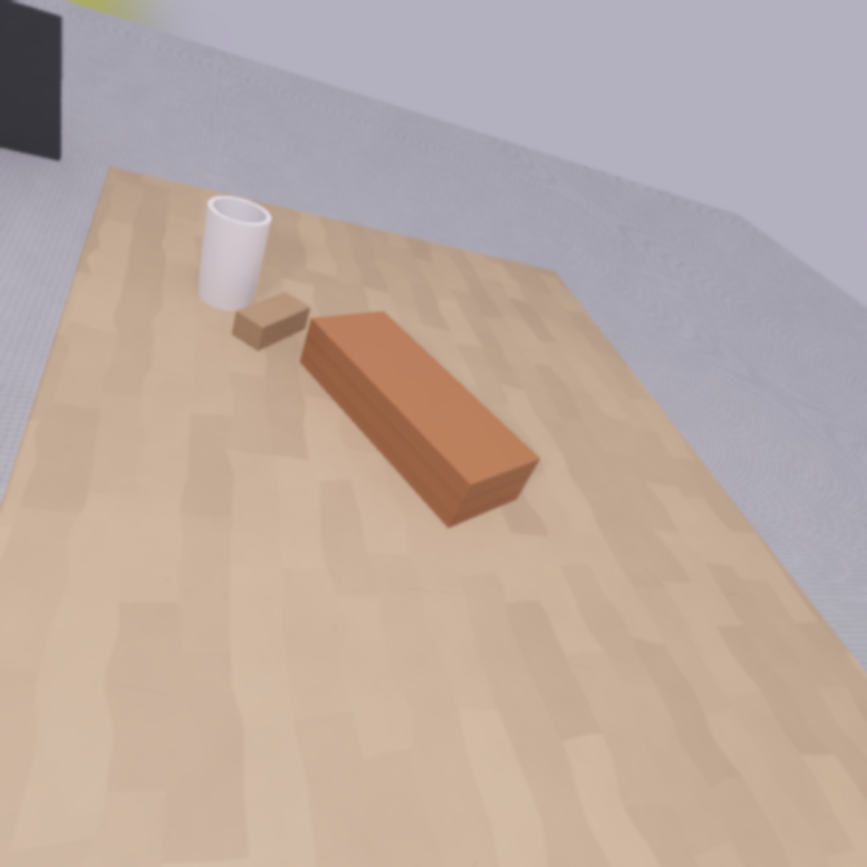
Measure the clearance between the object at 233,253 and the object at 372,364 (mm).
85 mm

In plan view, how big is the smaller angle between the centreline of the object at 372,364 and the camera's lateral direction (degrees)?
49 deg

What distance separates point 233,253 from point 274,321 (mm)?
69 mm

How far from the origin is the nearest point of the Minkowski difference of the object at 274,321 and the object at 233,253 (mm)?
22 mm

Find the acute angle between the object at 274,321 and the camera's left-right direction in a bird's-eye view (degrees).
61 deg

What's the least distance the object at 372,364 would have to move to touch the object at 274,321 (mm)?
31 mm

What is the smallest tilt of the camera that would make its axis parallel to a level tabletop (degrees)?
35 deg

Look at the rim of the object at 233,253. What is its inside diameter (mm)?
46 mm

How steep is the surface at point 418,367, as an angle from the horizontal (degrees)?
0 deg

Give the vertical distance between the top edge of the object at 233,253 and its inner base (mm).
84 mm

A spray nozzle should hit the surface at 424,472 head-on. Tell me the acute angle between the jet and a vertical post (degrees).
90 deg

